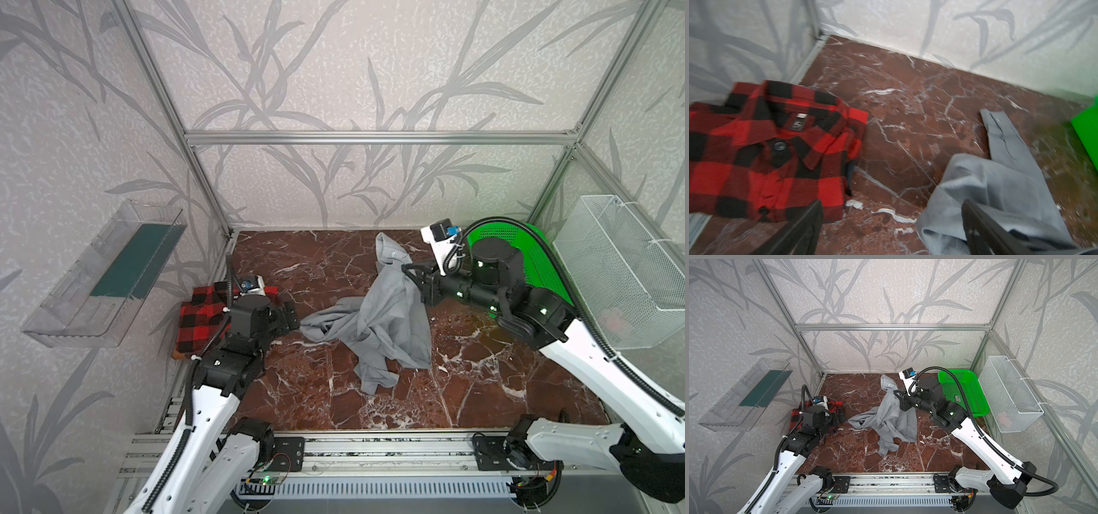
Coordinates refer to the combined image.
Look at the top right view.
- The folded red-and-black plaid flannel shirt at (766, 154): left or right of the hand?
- Left.
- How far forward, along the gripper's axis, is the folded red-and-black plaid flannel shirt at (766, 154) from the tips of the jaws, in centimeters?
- Approx. 11.1 centimeters.
